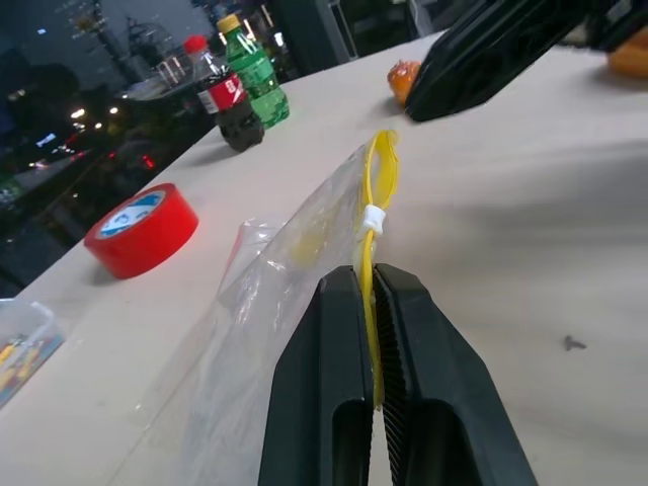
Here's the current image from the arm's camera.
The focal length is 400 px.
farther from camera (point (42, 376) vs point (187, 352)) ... point (42, 376)
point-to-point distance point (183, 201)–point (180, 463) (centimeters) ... 29.1
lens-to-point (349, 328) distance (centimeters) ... 7.1
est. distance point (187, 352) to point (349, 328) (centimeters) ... 22.0
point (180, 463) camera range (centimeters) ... 19.7
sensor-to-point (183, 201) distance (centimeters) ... 42.8
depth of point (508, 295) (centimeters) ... 19.1
